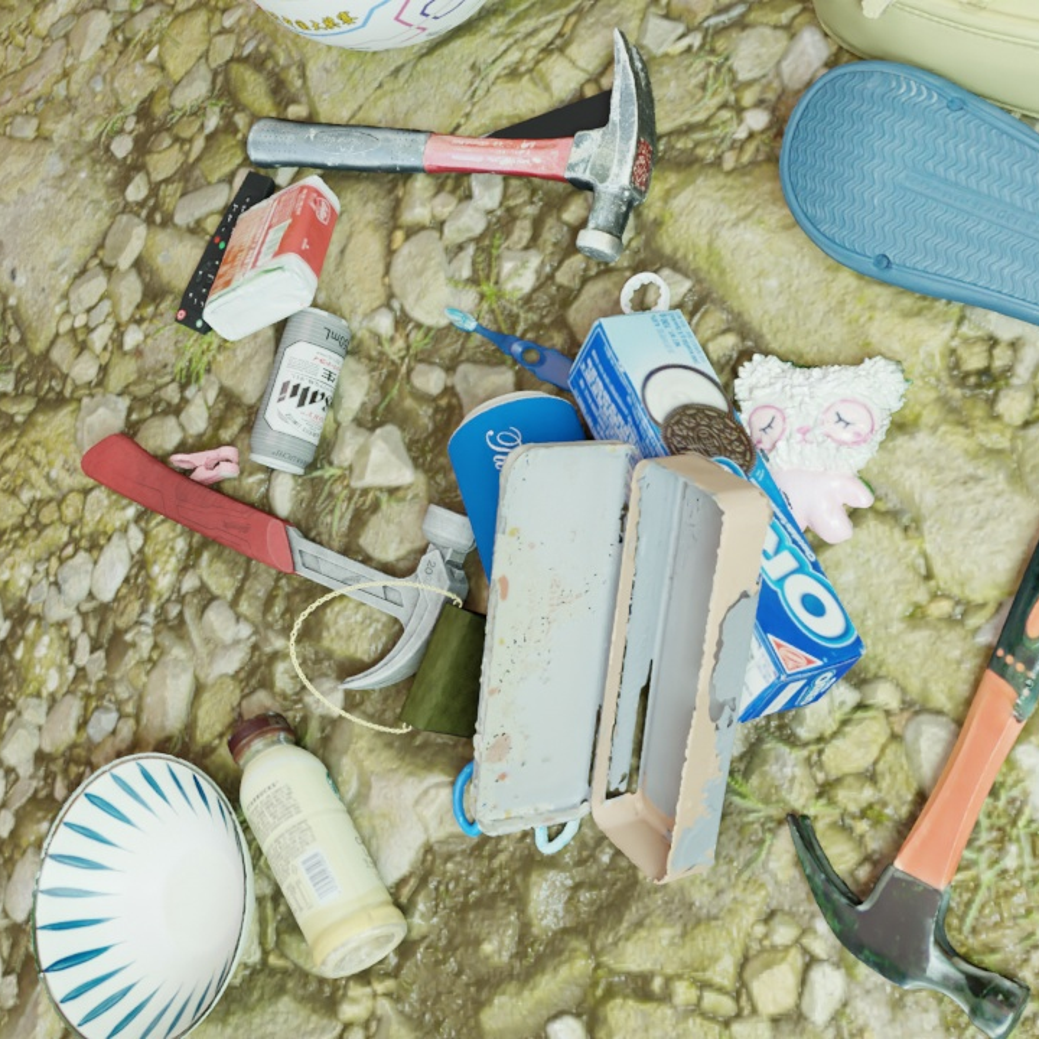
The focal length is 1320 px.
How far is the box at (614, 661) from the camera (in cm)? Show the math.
Endpoints: (608, 440), (544, 851)
Actual size ~ 20.5 cm
Size in the image = sqrt((608 - 544)**2 + (851 - 440)**2) = 416 px
Depth = focal length * actual size / size in the image = 1320 * 20.5 / 416 = 65.0 cm
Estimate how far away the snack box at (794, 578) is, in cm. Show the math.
Endpoints: (609, 316), (810, 704)
Actual size ~ 23.0 cm
Size in the image = sqrt((810 - 609)**2 + (704 - 316)**2) = 437 px
Depth = focal length * actual size / size in the image = 1320 * 23.0 / 437 = 69.5 cm
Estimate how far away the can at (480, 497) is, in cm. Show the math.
Endpoints: (576, 411), (478, 558)
Actual size ~ 10.0 cm
Size in the image = sqrt((576 - 478)**2 + (558 - 411)**2) = 177 px
Depth = focal length * actual size / size in the image = 1320 * 10.0 / 177 = 74.6 cm
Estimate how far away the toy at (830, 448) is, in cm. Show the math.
Endpoints: (829, 365), (829, 543)
Actual size ~ 9.5 cm
Size in the image = 543 - 365 = 178 px
Depth = focal length * actual size / size in the image = 1320 * 9.5 / 178 = 70.4 cm
